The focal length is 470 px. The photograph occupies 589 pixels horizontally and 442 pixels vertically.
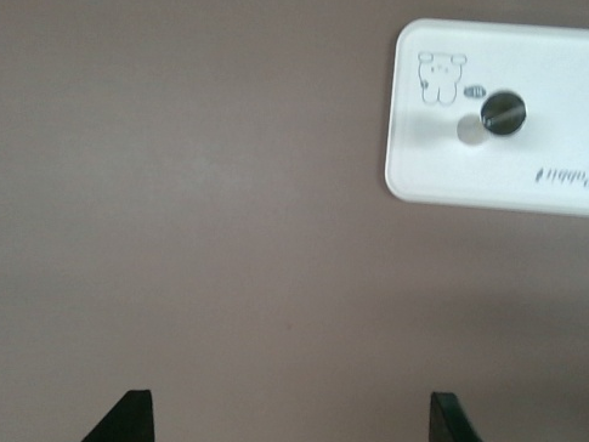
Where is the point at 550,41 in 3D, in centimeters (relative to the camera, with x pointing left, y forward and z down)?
(-31.7, 57.2, -22.2)

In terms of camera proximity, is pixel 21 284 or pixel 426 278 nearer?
pixel 426 278

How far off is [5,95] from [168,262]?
1.011 ft

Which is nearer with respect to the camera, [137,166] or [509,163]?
[509,163]

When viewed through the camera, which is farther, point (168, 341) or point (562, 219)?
point (168, 341)

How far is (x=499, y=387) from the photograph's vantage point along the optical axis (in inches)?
23.42

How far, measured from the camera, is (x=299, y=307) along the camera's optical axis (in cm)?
61.8

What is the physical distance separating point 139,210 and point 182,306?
140mm

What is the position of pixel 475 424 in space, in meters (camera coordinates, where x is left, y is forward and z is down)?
(-0.241, 0.600, 0.271)

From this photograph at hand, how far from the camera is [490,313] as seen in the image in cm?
59.3

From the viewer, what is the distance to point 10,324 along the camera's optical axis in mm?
660

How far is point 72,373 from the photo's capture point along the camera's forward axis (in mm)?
654

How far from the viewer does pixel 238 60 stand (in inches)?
24.18

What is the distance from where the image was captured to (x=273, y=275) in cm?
62.0

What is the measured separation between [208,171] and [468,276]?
363mm

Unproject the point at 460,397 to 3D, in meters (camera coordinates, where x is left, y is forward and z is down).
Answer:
(-0.221, 0.600, 0.234)

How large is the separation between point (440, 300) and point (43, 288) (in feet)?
1.753

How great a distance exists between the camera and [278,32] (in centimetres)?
60.8

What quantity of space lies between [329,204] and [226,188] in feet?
0.446

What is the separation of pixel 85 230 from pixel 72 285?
0.079m

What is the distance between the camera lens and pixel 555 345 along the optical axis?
58.5 centimetres
